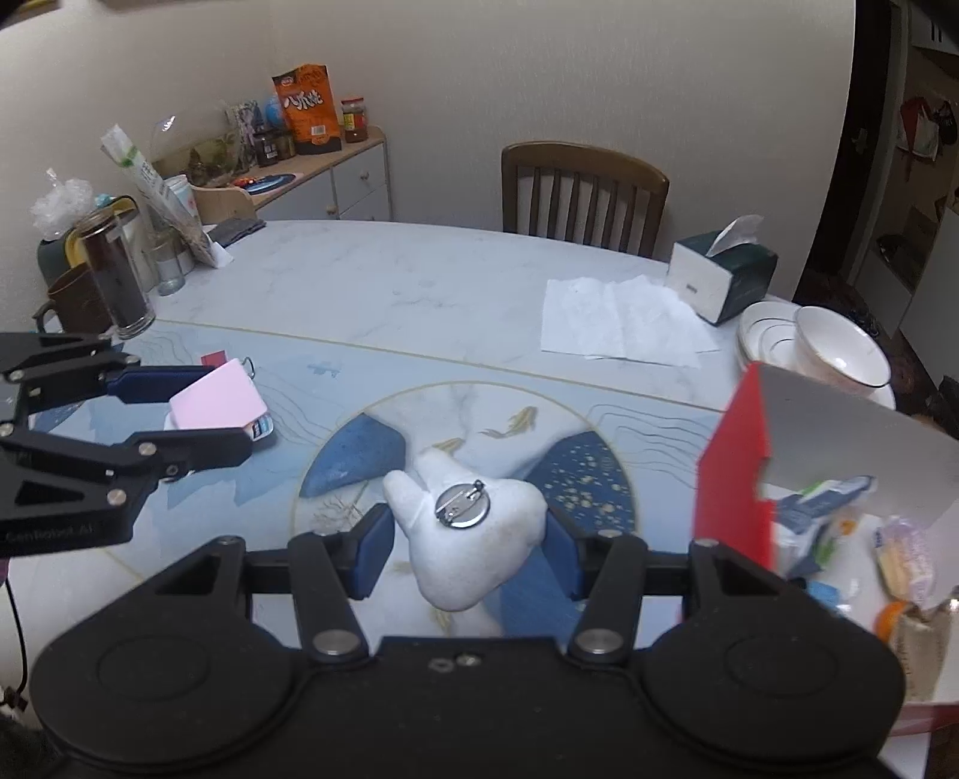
Prompt: Would a person facing the camera need to reach to their left to get the open red box located at (727, 473)? Format: JSON
Response: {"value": "yes"}

Prompt: Should someone behind the camera, looking the same way, grab the tissue box located at (719, 276) with their right or left hand to avoid reaching across their body? Format: JSON
Response: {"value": "right"}

